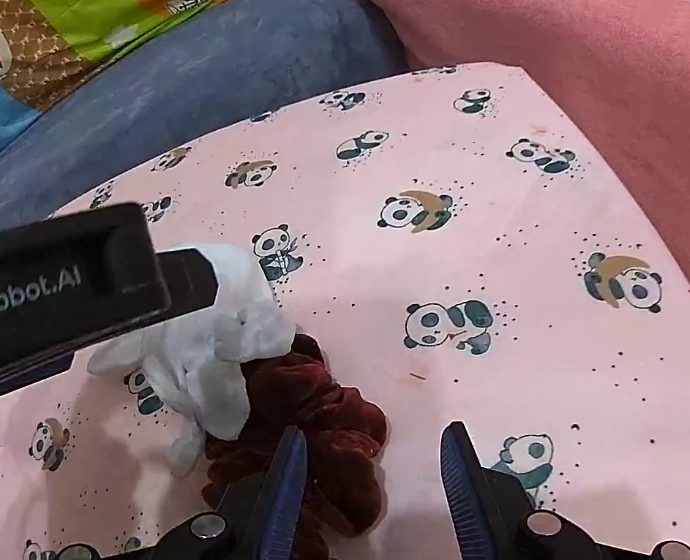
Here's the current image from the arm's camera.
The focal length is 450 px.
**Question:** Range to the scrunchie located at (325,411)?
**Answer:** 14.0cm

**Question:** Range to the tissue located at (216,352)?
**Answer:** 14.1cm

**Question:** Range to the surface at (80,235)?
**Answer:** 6.8cm

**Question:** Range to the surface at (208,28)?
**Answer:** 63.9cm

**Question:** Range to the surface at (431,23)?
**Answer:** 42.7cm

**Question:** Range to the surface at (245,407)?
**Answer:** 13.6cm

